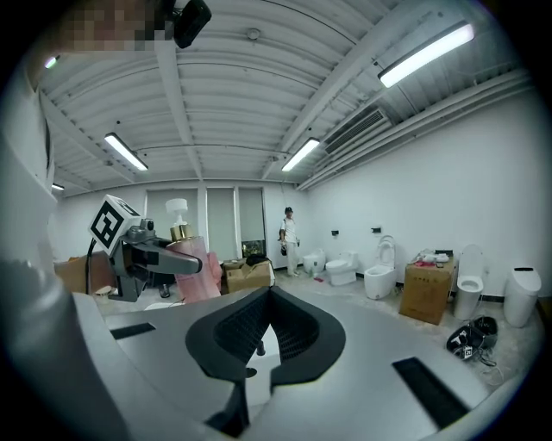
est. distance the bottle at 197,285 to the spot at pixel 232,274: 8 ft
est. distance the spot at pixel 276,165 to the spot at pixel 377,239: 9 ft
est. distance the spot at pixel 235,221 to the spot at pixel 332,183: 9 ft
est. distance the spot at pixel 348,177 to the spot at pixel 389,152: 3 ft
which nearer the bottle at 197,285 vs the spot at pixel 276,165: The bottle at 197,285
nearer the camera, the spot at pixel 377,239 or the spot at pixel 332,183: The spot at pixel 377,239
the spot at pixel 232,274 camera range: 7 ft
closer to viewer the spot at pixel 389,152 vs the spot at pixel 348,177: The spot at pixel 389,152
